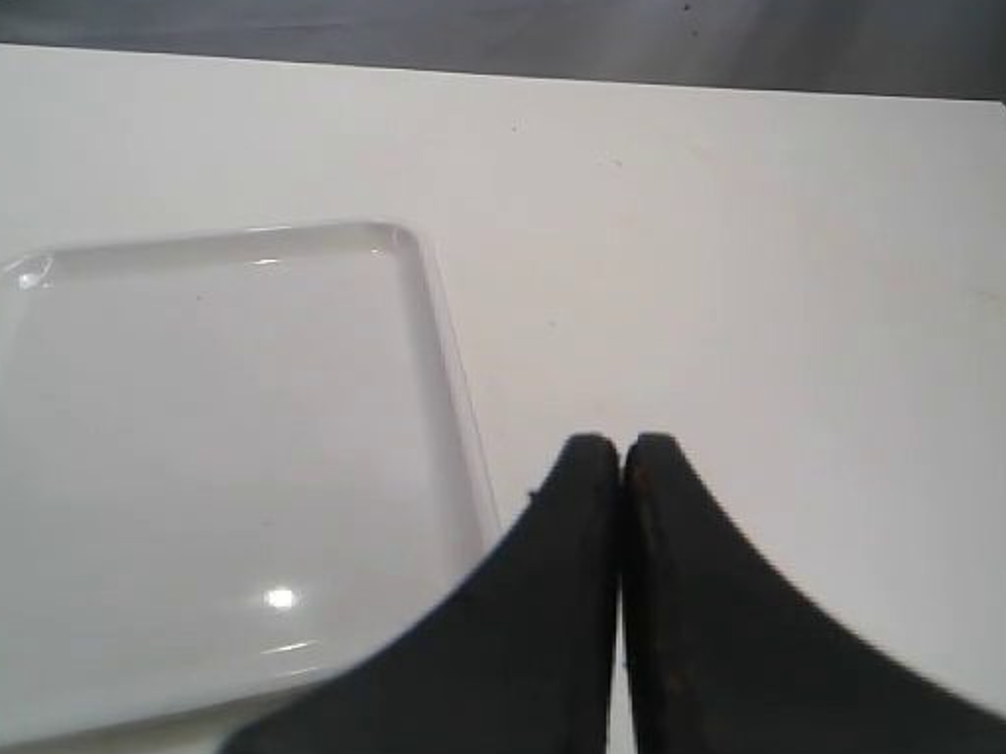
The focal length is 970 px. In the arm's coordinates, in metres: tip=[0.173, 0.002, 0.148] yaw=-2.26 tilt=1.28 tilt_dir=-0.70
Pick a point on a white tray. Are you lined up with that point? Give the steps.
White tray: at (233, 485)
Spot straight below the gripper: below the picture
Gap right in the picture ≈ -0.125 m
Gap up in the picture ≈ 0.163 m
Picture right, in the arm's axes = (cos(yaw), sin(yaw)) = (cos(-2.26), sin(-2.26)) = (-0.636, -0.772)
Picture up, in the arm's axes = (-sin(yaw), cos(yaw)) = (0.772, -0.636)
Move = gap right × picture right + gap up × picture up = -0.125 × (-0.636, -0.772) + 0.163 × (0.772, -0.636) = (0.205, -0.007) m
New position = tip + move = (0.173, 0.002) + (0.205, -0.007) = (0.378, -0.005) m
Length of the move = √(0.205² + (-0.007)²) = 0.205 m
Lined up (within 0.02 m)? 0.205 ≥ 0.02, so no
